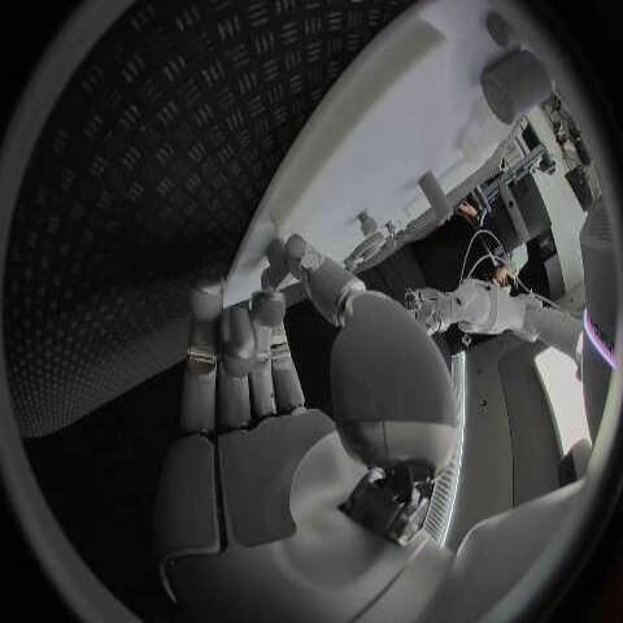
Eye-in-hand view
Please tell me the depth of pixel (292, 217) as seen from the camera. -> It's about 8.2 cm away.
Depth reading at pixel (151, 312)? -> I'd say 9.7 cm.
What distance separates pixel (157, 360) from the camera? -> It's roughly 16.6 cm from the lens.
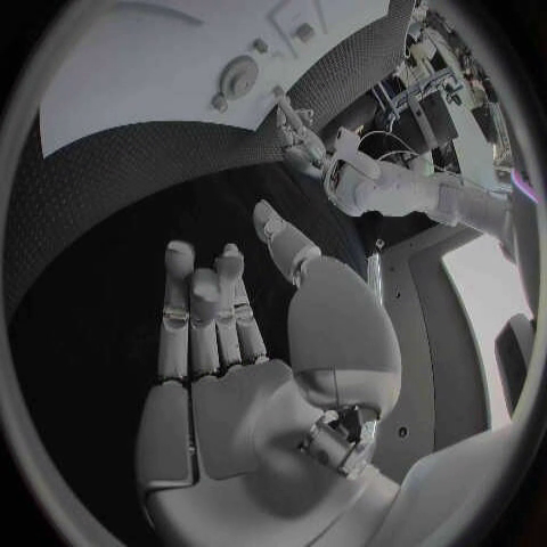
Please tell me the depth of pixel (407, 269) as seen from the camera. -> It's about 220.7 cm away.
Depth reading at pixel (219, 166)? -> I'd say 36.3 cm.
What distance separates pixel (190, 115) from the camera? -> It's roughly 16.1 cm from the lens.
